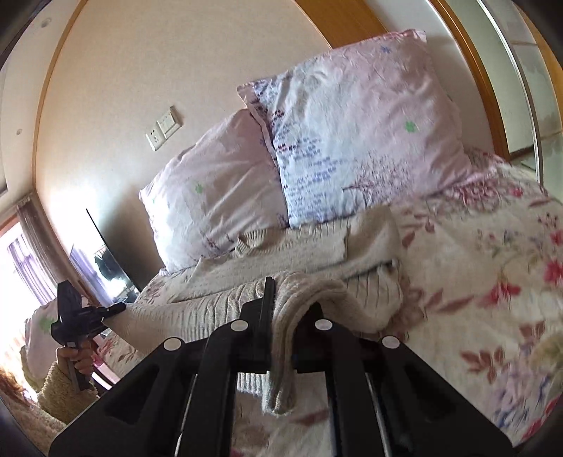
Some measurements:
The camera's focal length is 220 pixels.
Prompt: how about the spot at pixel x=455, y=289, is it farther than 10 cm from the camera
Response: yes

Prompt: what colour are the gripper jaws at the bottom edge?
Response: Black

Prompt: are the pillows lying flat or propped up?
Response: Propped up

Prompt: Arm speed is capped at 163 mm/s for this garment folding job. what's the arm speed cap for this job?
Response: The arm speed is capped at 163 mm/s.

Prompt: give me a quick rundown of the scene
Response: A beige garment is spread out on a bed with a floral cover, with patterned pillows propped against a plain wall behind it. Black gripper jaws reach in from the bottom and part of the fabric is raised at them. At the left, a hand holds another black gripper device by the end of the fabric.

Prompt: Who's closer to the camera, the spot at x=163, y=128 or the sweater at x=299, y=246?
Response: the sweater

